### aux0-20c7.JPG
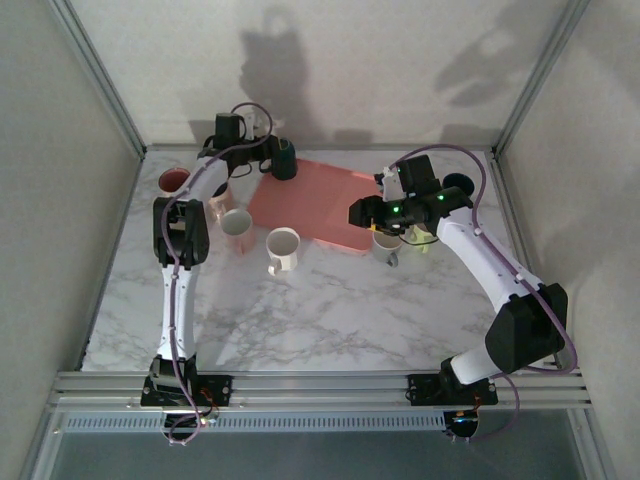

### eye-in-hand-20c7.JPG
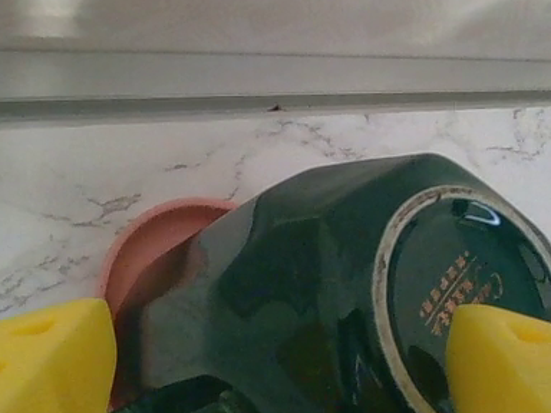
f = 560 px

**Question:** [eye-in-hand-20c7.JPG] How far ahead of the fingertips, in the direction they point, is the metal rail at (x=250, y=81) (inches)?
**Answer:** 6.6 in.

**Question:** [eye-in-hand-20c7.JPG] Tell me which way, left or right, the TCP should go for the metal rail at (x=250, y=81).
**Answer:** Left.

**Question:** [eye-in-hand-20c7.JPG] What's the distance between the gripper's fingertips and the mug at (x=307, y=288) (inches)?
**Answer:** 0.3 in.

